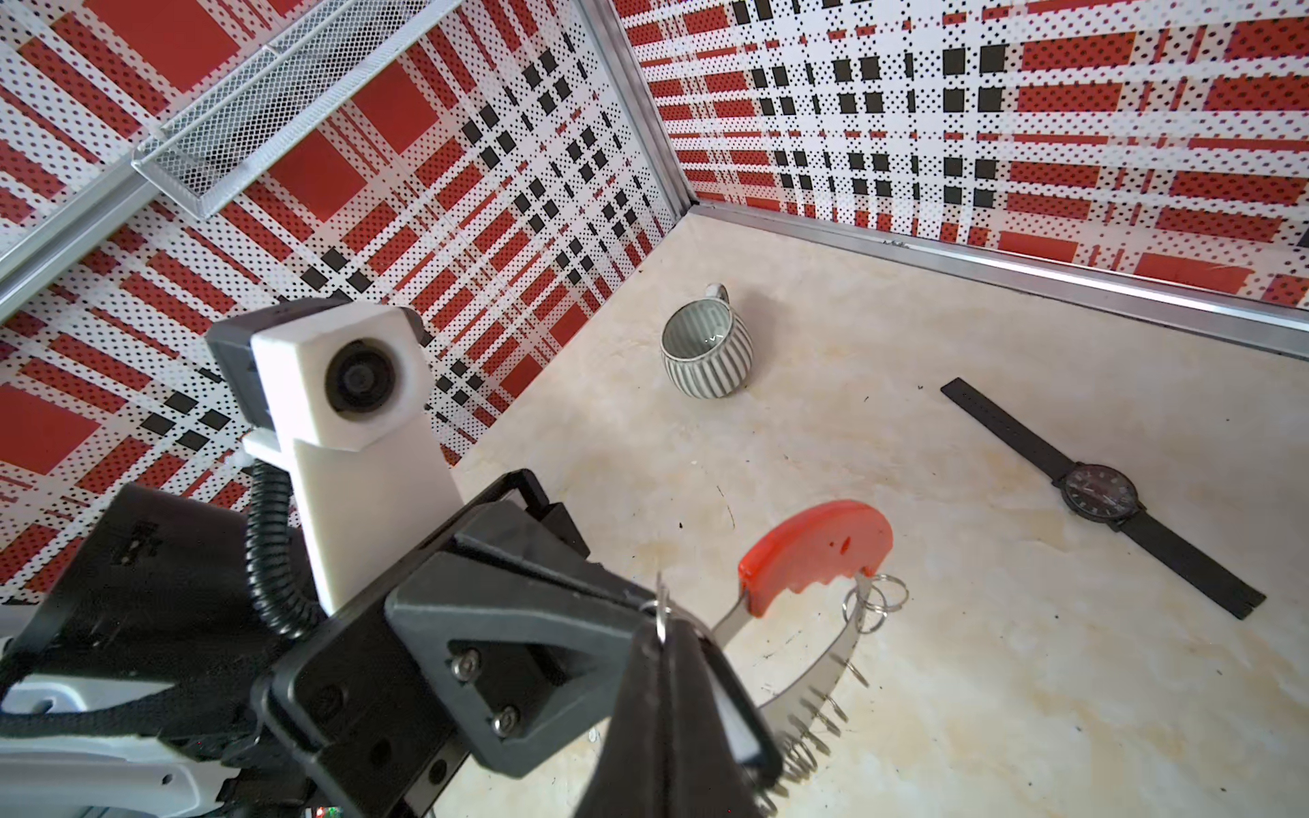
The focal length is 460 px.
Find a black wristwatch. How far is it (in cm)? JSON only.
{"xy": [1097, 489], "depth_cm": 32.9}
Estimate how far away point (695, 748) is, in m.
0.063
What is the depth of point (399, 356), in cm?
13.0
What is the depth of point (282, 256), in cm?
52.2
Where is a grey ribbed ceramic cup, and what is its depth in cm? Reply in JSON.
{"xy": [711, 322], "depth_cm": 52.2}
